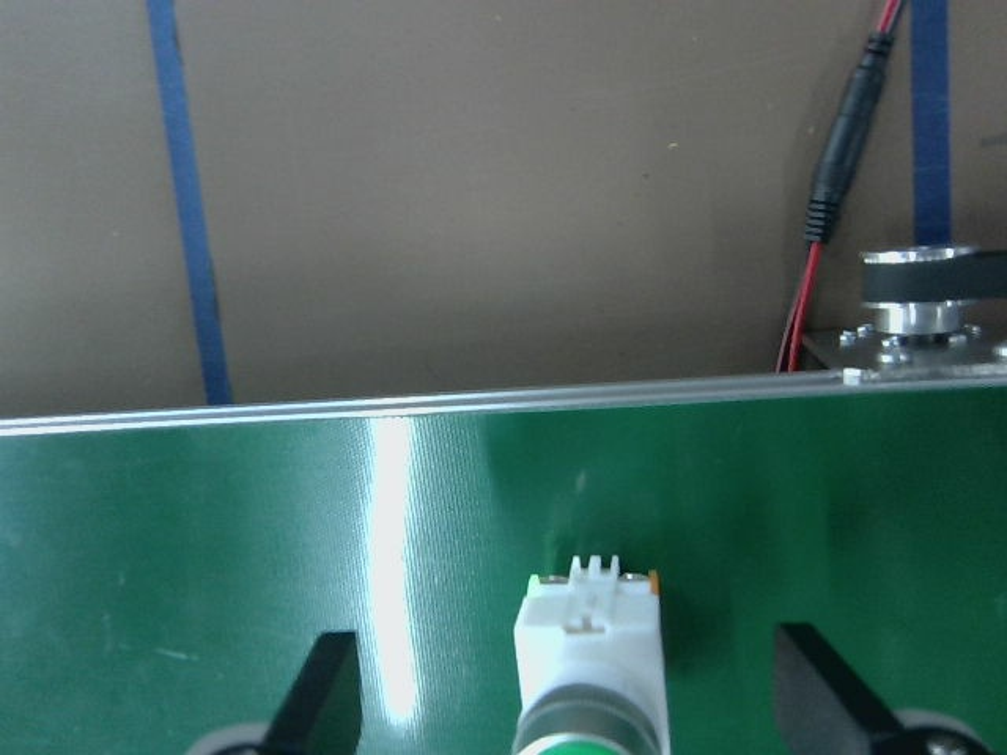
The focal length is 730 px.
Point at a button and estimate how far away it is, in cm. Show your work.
Pixel: (589, 661)
Opposite edges: (516, 655), (663, 655)
Apparent span = 663 - 516 = 147 px
Physical span: about 3.2 cm
Distance from the camera = focal length * physical span / apparent span = 730 * 3.2 / 147 = 15.9 cm
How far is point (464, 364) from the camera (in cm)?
25.0
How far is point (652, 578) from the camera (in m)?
0.17
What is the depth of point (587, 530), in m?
0.18
